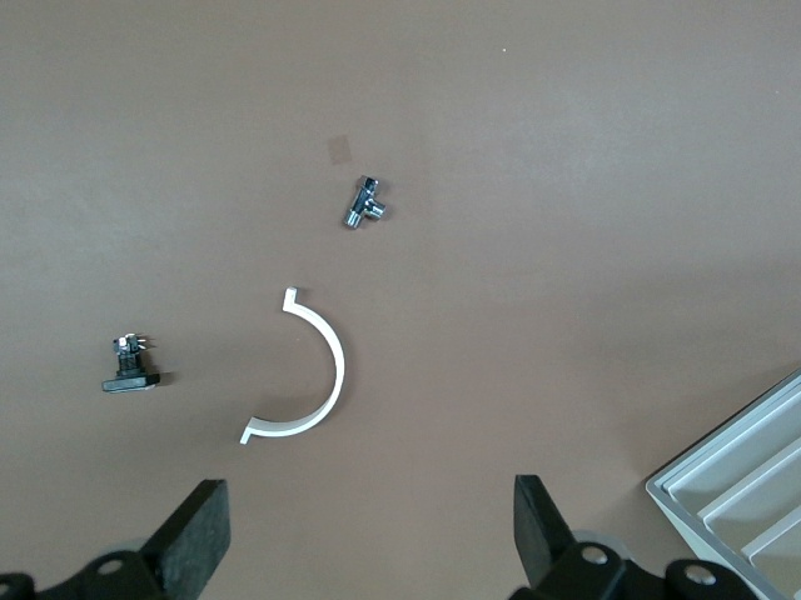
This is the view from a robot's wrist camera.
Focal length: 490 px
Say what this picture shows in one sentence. A black gripper is over a plain brownish-grey surface holding a white curved piece, a shiny T-shaped metal part, a small black part with shiny bits, and part of a pale divided tray.
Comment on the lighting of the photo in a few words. Soft, even light with faint shadows.
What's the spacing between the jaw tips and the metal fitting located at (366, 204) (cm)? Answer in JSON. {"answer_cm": 41.9}
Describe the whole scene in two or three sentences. A few small items are spread out on a flat, brownish-grey surface: a white C-shaped piece near the middle, a shiny metal part above it, and a small black part to the left. A light grey tray with dividers is partly visible at the lower right. Two black gripper fingers reach in from the bottom edge.
